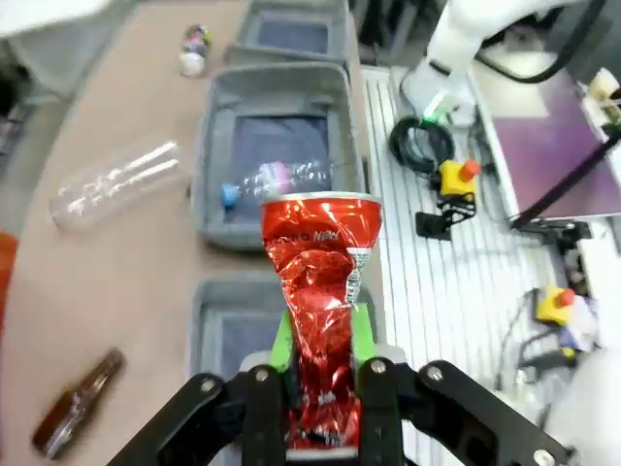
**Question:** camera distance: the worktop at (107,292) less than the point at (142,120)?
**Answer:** Yes

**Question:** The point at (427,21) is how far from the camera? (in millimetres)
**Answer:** 2142 mm.

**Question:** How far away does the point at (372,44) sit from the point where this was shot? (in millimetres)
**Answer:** Depth: 1881 mm.

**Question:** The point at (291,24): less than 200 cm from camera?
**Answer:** Yes

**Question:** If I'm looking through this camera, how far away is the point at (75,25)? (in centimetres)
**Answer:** Roughly 127.0 cm.

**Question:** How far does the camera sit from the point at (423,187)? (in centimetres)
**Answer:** Looks like 76.4 cm.

